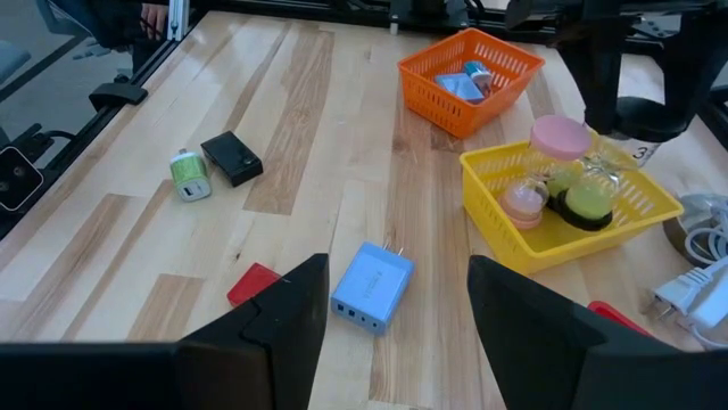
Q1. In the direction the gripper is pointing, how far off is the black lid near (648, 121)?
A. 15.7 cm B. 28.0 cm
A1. A.

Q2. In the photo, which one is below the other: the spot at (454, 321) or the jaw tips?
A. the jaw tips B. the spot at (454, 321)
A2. B.

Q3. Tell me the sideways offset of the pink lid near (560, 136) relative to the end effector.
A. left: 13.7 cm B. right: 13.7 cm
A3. B.

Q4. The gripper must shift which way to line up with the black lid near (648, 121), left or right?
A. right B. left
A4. A.

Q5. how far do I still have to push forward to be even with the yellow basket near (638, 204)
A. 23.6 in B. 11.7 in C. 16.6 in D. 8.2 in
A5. D.

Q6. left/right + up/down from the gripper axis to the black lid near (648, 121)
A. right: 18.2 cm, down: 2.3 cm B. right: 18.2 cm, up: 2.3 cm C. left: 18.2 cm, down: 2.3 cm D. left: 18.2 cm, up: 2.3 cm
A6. B.

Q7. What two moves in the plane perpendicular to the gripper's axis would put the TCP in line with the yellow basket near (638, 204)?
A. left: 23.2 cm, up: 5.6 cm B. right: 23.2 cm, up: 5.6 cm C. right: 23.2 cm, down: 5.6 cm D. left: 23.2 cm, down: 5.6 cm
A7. C.

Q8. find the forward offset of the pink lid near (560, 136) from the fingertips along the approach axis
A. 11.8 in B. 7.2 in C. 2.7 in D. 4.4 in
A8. B.

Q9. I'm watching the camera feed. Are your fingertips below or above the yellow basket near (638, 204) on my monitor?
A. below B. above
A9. A.

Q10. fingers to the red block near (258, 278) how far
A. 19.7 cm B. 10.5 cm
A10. A.

